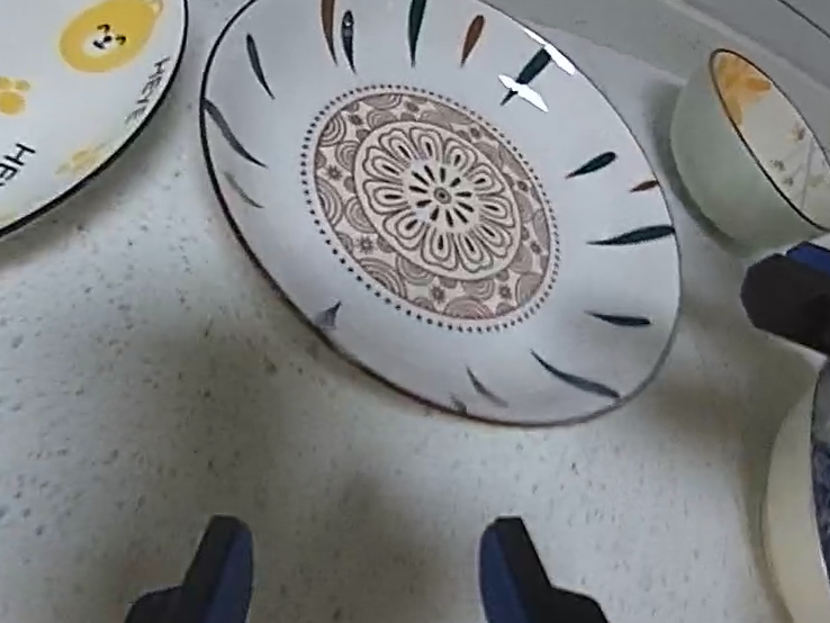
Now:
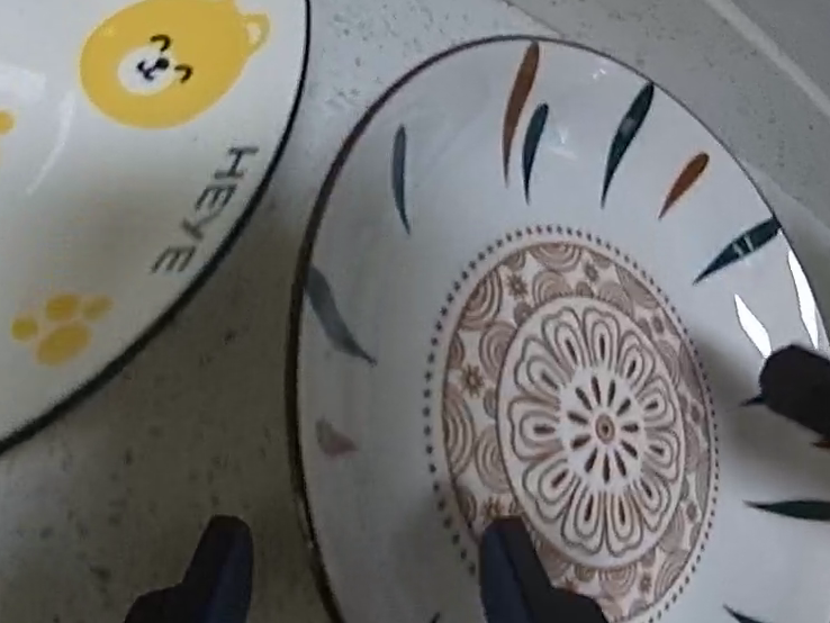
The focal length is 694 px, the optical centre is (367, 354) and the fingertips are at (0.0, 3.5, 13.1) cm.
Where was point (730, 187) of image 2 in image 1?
[508, 33]
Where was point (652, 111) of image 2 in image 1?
out of view
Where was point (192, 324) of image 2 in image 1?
[148, 136]
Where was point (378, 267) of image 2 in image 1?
[255, 116]
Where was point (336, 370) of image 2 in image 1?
[239, 164]
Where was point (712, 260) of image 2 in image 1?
[511, 86]
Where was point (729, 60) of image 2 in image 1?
out of view
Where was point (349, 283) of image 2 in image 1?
[235, 119]
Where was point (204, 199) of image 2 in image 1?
[145, 89]
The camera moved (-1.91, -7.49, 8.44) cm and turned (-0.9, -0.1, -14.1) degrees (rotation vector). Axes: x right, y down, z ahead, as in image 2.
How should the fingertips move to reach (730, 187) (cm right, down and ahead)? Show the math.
Match in image 1: (508, 33)
Lens distortion: too large to triangulate
Depth: about 19.4 cm
Right of the camera: about 11.5 cm
Down from the camera: about -5.3 cm
Offset = (right, down, depth) - fingertips = (11.5, -5.3, 19.4) - (0.0, 3.5, 13.1) = (11.5, -8.8, 6.3) cm
Would closing now pinch that exact spot? no
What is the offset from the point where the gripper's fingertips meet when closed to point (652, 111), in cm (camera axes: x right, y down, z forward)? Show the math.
Match in image 1: out of view, so can't triangulate
Depth: about 18.2 cm
Right of the camera: about 8.3 cm
Down from the camera: about -7.1 cm
Offset = (right, down, depth) - fingertips = (8.3, -7.1, 18.2) - (0.0, 3.5, 13.1) = (8.3, -10.6, 5.1) cm
Would closing now pinch that exact spot? no
